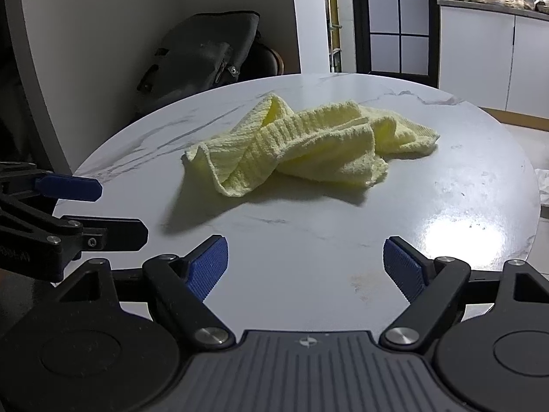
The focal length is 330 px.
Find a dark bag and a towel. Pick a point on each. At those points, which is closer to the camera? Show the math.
Dark bag: at (201, 55), depth ~ 85.4 cm
Towel: at (342, 142), depth ~ 28.4 cm
Depths: 28.4 < 85.4
Closer: towel
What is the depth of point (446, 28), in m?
1.749
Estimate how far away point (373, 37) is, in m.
2.541
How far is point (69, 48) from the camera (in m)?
0.695
